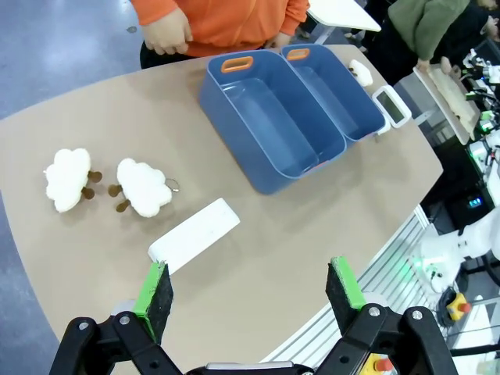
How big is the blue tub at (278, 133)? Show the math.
Actual size ≈ 29.4 cm
Edge pixels: (228, 55), (306, 174)
Size in the image = √((306 − 228)² + (174 − 55)²) = 142 px
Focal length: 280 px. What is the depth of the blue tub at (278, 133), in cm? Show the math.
Distance from the camera = focal length × actual size ÷ size in the image = 280 × 29.4 ÷ 142 = 58.0 cm
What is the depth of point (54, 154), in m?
0.406
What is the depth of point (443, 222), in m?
2.275
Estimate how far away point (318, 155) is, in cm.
61.8
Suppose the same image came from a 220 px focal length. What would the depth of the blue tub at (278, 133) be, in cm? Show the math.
Distance from the camera = focal length × actual size ÷ size in the image = 220 × 29.4 ÷ 142 = 45.5 cm
